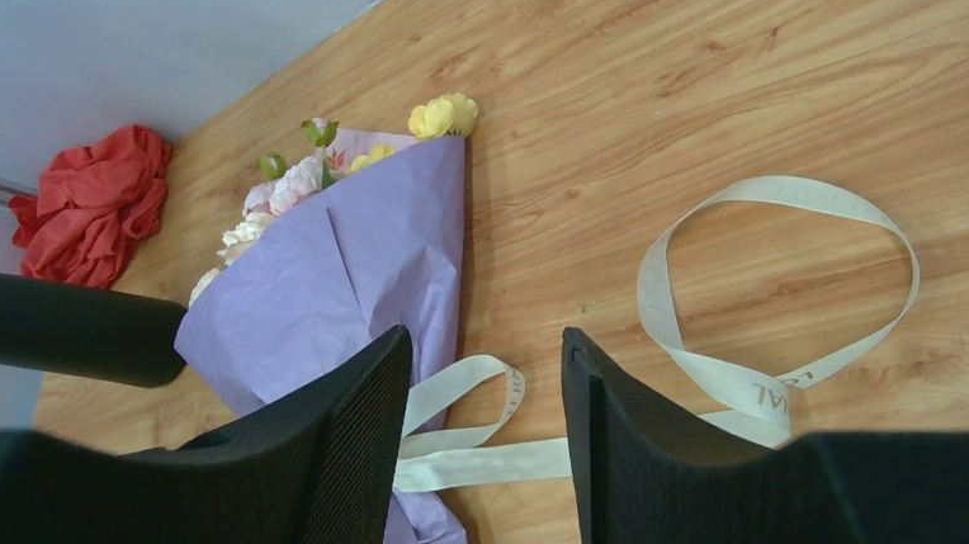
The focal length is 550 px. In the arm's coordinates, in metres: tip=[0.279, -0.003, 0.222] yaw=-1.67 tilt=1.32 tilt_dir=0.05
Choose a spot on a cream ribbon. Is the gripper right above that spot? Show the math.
Cream ribbon: at (444, 460)
Spot straight below the gripper: (677, 427)
Gap right in the image: about -0.130 m
Gap up in the image: about -0.017 m
Image right, in the arm's axes = (cos(yaw), sin(yaw)) = (cos(-1.67), sin(-1.67)) = (-0.099, -0.995)
Image up, in the arm's axes = (-sin(yaw), cos(yaw)) = (0.995, -0.099)
Move = gap right * image right + gap up * image up = -0.130 * (-0.099, -0.995) + (-0.017) * (0.995, -0.099) = (-0.004, 0.131) m
New position = tip + move = (0.279, -0.003) + (-0.004, 0.131) = (0.275, 0.128) m
Length of the move = sqrt((-0.004)^2 + 0.131^2) = 0.131 m
Lined up (within 0.02 m)? 0.131 >= 0.02, so no
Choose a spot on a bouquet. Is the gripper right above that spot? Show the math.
Bouquet: at (340, 269)
Spot straight below the gripper: (677, 427)
Gap right in the image: about -0.196 m
Gap up in the image: about 0.107 m
Image right, in the arm's axes = (cos(yaw), sin(yaw)) = (cos(-1.67), sin(-1.67)) = (-0.099, -0.995)
Image up, in the arm's axes = (-sin(yaw), cos(yaw)) = (0.995, -0.099)
Move = gap right * image right + gap up * image up = -0.196 * (-0.099, -0.995) + 0.107 * (0.995, -0.099) = (0.126, 0.184) m
New position = tip + move = (0.279, -0.003) + (0.126, 0.184) = (0.405, 0.181) m
Length of the move = sqrt(0.126^2 + 0.184^2) = 0.223 m
Lined up (within 0.02 m)? 0.223 >= 0.02, so no
